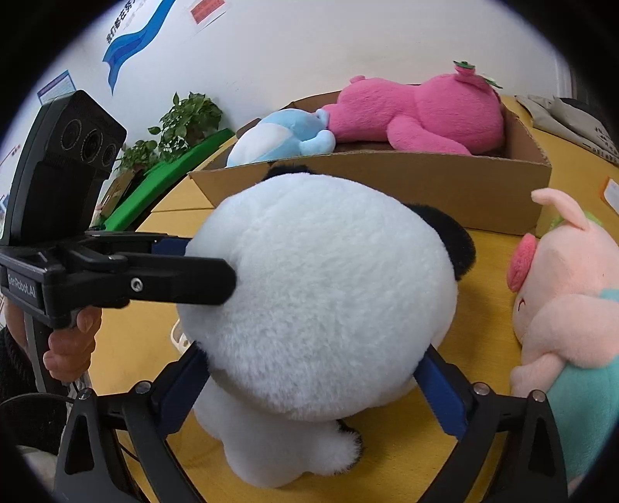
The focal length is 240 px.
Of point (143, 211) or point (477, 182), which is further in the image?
point (143, 211)

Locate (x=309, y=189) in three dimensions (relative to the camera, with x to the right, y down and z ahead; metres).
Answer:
(0.000, -0.033, 0.100)

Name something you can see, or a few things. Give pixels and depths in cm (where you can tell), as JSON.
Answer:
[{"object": "pink pig plush", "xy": [561, 294]}, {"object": "potted plant", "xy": [186, 116], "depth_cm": 100.7}, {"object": "green board", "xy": [162, 182], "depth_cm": 97.7}]

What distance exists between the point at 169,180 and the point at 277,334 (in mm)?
1246

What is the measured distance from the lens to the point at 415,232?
0.10 metres

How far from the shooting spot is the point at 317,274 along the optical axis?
3.53 inches

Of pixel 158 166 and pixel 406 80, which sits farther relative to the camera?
pixel 158 166

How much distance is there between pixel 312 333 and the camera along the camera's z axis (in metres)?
0.09

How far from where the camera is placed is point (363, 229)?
94mm

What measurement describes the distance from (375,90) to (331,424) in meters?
0.39

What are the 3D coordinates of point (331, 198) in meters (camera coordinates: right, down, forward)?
(0.009, -0.029, 0.098)

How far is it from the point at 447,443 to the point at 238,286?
15.3cm

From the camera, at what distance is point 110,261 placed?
0.204 feet

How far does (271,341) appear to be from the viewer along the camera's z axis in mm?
88

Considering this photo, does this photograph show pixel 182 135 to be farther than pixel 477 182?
Yes

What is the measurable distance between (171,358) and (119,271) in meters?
0.20

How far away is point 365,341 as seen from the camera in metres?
0.09

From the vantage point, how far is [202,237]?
102mm
